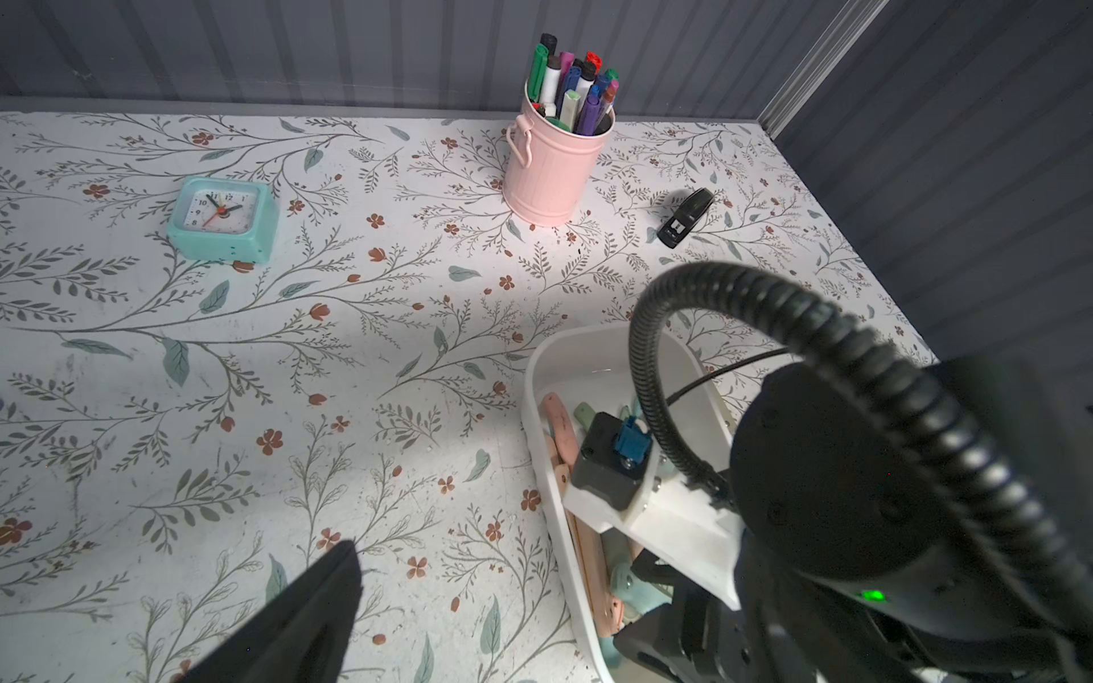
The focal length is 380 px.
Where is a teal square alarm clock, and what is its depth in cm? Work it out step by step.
Position in the image: (222, 226)
Edges: (218, 259), (226, 179)
Span in the image = √((226 - 218)² + (259 - 179)²) = 80 px
Actual span ≈ 6.7 cm
Distance from the camera = focal length × actual span / span in the image = 380 × 6.7 / 80 = 31.8 cm
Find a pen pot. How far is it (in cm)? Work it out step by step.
Position in the image: (552, 160)
Edges: (511, 150), (591, 172)
Span in the image = √((591 - 511)² + (172 - 150)²) = 83 px
Actual span ≈ 8.5 cm
Distance from the camera = focal length × actual span / span in the image = 380 × 8.5 / 83 = 38.9 cm
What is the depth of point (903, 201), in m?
0.610
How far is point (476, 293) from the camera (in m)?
0.382
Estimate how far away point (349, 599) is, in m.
0.091
